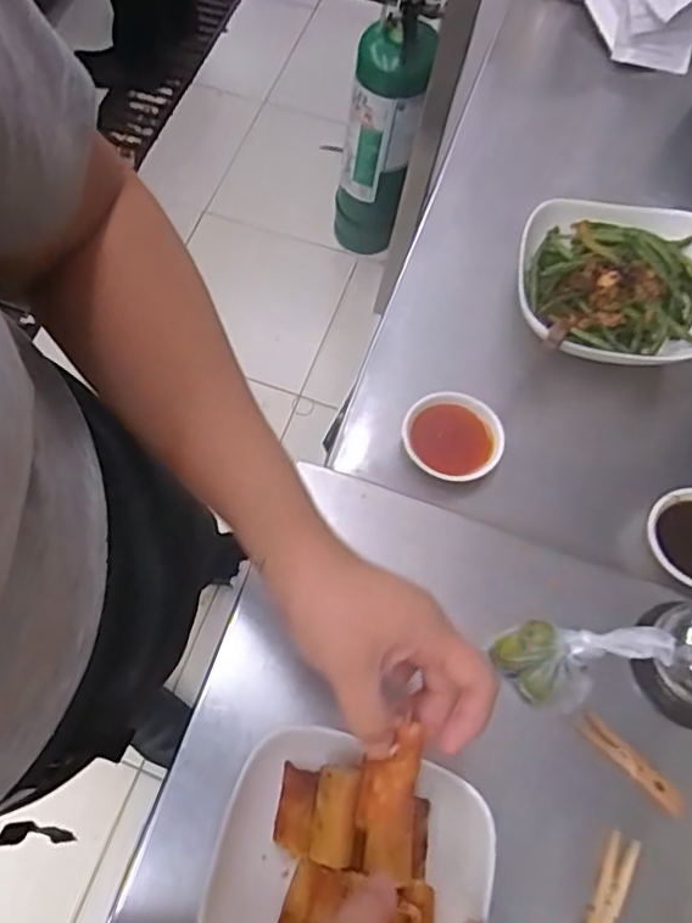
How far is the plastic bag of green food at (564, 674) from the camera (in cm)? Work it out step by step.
Opposite edges: (488, 649), (671, 661)
Actual size ~ 11.6 cm
Size in pixels = sqrt((671 - 488)**2 + (661 - 649)**2) = 183 px
Focal length ~ 690 px
Depth = focal length * actual size / size in pixels = 690 * 11.6 / 183 = 43.7 cm
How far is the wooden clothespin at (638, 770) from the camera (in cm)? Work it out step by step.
Opposite edges: (580, 716), (683, 811)
Actual size ~ 8.7 cm
Size in pixels = sqrt((683 - 580)**2 + (811 - 716)**2) = 140 px
Depth = focal length * actual size / size in pixels = 690 * 8.7 / 140 = 42.9 cm
